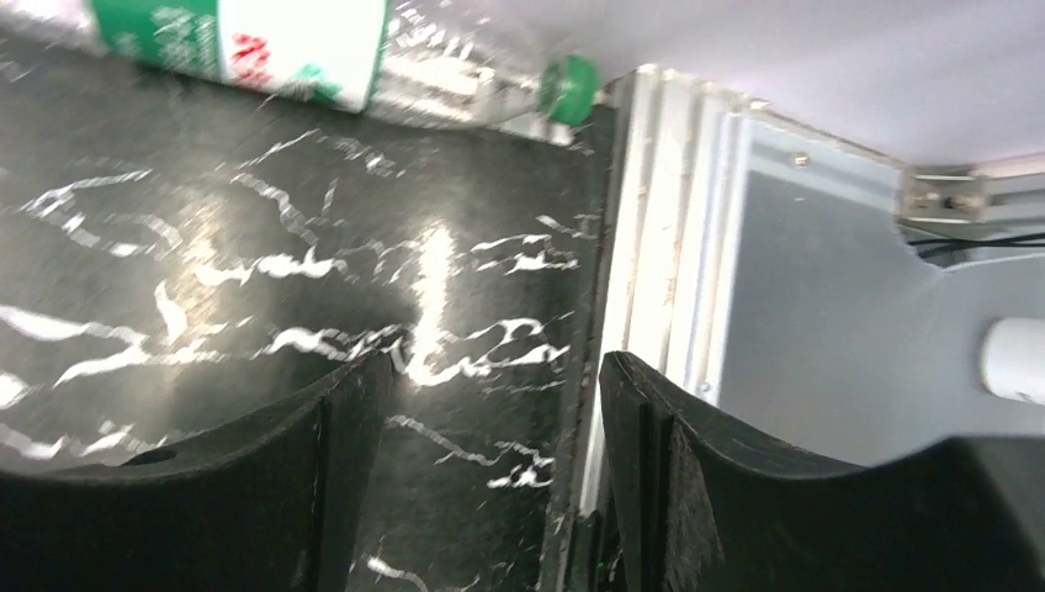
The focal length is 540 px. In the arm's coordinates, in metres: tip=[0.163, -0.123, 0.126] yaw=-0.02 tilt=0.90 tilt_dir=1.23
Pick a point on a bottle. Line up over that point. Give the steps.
Bottle: at (412, 62)
Where the gripper would land: (410, 329)
Error right in the picture: about -0.002 m
Error up in the picture: about 0.119 m
Picture right, in the arm's axes = (cos(yaw), sin(yaw)) = (cos(-0.02), sin(-0.02)) = (1.000, -0.020)
Picture up, in the arm's axes = (-sin(yaw), cos(yaw)) = (0.020, 1.000)
Move = error right * picture right + error up * picture up = -0.002 * (1.000, -0.020) + 0.119 * (0.020, 1.000) = (0.000, 0.119) m
Target = tip + move = (0.163, -0.123) + (0.000, 0.119) = (0.163, -0.004) m
Length of the move = sqrt(0.000^2 + 0.119^2) = 0.119 m
Already lined up (within 0.02 m)? 0.119 >= 0.02, so no
